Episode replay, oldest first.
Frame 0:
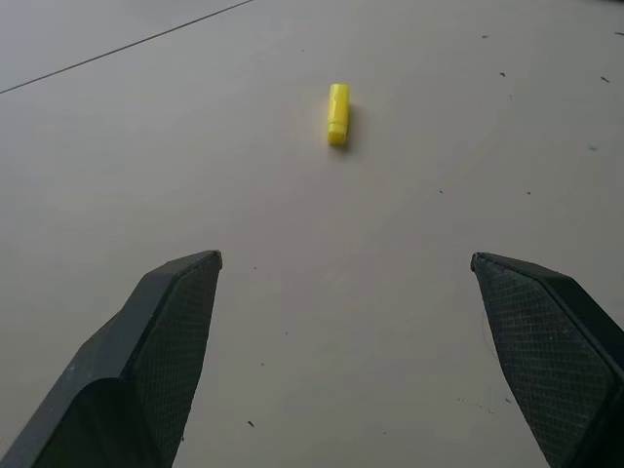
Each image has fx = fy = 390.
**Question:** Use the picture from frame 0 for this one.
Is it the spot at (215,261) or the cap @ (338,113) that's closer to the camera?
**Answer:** The spot at (215,261).

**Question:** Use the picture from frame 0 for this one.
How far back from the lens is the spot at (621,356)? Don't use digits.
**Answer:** Six centimetres.

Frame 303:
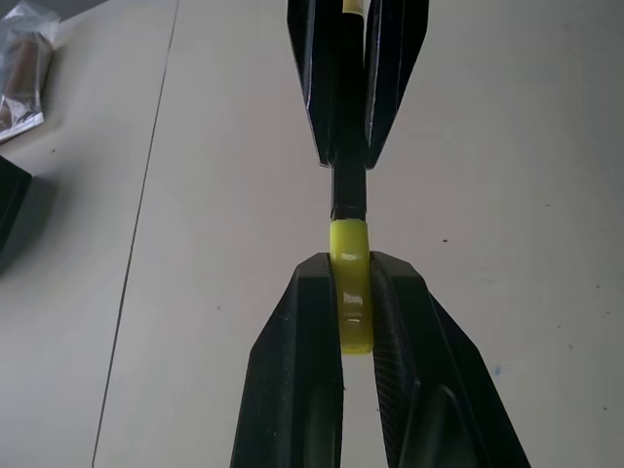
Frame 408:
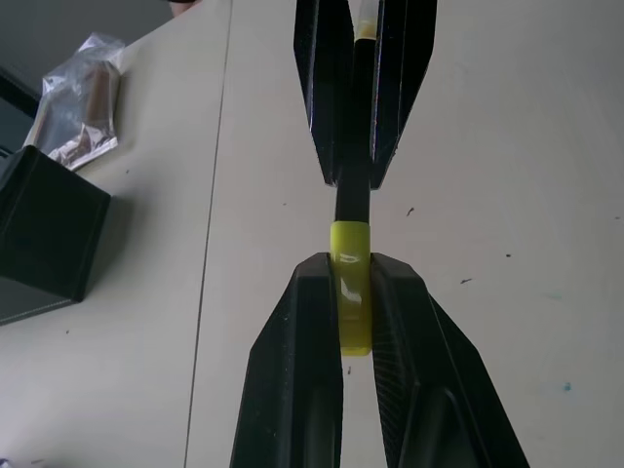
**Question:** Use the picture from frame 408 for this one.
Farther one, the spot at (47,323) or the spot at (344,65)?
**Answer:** The spot at (47,323).

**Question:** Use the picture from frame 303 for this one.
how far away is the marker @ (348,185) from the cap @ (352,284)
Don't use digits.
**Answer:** Three centimetres.

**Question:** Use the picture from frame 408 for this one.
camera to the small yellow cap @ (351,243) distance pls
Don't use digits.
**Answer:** Nine centimetres.

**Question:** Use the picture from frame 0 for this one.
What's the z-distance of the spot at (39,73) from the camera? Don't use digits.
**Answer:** Twenty-two centimetres.

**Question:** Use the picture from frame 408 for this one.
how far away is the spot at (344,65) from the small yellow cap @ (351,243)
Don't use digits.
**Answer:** Five centimetres.

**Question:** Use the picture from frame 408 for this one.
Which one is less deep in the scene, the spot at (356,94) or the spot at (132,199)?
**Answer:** The spot at (356,94).

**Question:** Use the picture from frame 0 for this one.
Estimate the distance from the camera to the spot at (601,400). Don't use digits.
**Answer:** Six centimetres.

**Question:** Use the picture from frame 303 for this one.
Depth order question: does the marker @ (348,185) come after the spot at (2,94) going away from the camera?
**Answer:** Nope.

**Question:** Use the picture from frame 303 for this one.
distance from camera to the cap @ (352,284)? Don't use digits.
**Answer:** Nine centimetres.

